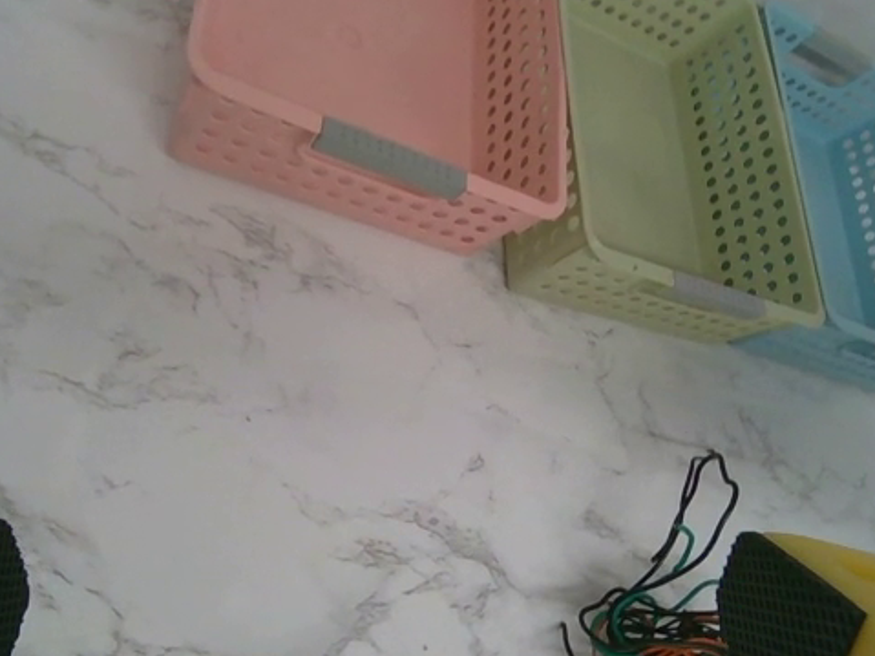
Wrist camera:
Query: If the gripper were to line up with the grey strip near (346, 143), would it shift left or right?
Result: Left.
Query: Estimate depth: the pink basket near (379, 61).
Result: Approx. 466 millimetres.
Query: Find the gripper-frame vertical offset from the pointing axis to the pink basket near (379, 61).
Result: Up: 7 millimetres.
